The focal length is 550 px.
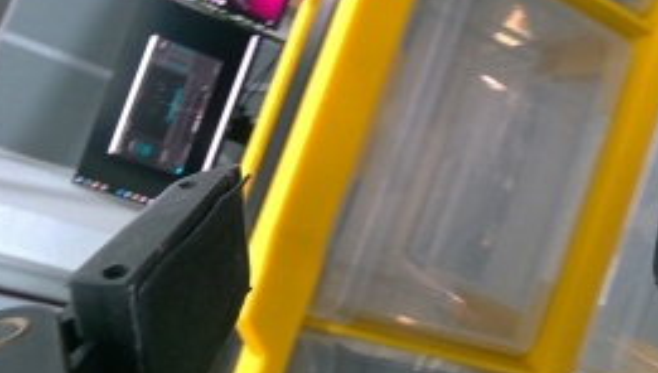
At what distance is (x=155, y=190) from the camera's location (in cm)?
165.2

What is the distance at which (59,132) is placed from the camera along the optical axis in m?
1.830

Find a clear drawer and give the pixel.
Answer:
(480, 137)

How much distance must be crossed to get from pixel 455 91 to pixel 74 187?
1.653 m

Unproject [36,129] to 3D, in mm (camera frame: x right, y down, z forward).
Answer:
(-903, -180, 1820)

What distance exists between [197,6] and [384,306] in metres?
1.590

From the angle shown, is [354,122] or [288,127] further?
[288,127]

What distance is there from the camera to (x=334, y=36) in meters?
0.145

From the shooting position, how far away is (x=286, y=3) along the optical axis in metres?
1.614

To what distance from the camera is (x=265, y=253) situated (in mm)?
143

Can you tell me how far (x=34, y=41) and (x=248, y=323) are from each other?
1.942m

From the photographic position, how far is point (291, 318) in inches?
5.65

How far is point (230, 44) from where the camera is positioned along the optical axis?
1648mm

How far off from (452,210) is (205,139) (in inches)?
61.60

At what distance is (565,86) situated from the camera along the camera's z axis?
0.168 m

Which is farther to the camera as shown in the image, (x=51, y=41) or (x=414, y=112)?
(x=51, y=41)

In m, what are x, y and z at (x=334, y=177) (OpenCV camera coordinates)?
(0.002, -0.002, 0.145)

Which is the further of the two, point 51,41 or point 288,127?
point 51,41
